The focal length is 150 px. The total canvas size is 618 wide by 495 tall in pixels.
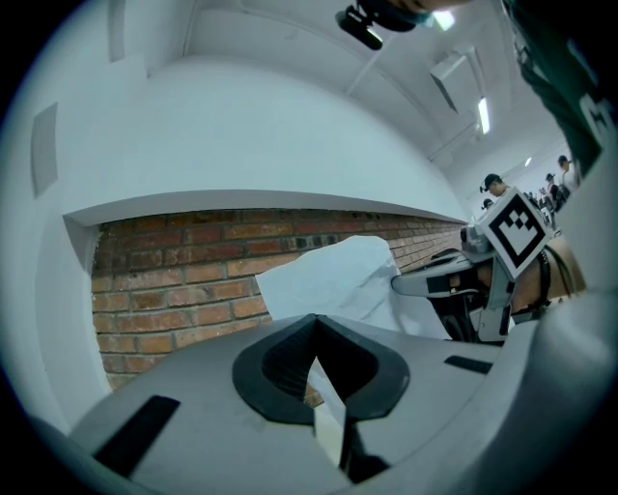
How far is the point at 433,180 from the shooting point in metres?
1.477

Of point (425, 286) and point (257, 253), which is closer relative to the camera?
point (425, 286)

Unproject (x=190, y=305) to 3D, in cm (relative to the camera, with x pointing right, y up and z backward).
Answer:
(-31.8, -15.7, -30.6)

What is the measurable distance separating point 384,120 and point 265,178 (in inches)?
82.31

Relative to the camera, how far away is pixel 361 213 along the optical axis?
28.54 inches

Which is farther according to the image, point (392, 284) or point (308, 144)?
point (308, 144)

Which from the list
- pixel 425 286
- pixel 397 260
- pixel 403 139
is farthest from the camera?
pixel 403 139

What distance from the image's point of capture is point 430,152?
7.484 ft

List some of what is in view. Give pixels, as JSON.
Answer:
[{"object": "paper", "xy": [333, 281]}]

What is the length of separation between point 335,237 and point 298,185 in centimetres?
27.5

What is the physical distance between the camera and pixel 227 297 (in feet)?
1.172

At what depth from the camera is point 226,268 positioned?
38.1 centimetres

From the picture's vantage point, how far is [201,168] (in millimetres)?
280

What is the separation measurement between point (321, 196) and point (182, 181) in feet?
1.244

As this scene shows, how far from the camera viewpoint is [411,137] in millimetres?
1951

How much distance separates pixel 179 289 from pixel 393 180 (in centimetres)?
105.0

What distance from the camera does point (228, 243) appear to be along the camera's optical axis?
15.93 inches

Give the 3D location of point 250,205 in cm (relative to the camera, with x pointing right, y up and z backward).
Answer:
(-17.7, 12.1, -40.1)
